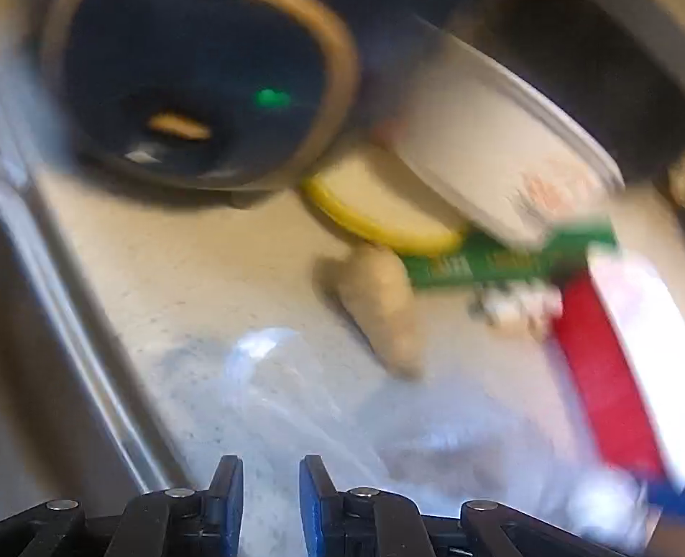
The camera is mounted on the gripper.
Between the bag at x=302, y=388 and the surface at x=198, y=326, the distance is 6 cm.
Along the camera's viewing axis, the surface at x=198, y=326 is 25 cm out.
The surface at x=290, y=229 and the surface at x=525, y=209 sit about 14 cm from each other.
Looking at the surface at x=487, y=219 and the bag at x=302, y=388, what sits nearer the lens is the bag at x=302, y=388.
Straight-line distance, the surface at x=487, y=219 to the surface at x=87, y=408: 24 cm.
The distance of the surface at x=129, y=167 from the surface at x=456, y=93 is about 17 cm.
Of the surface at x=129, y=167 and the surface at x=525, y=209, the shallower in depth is the surface at x=129, y=167.
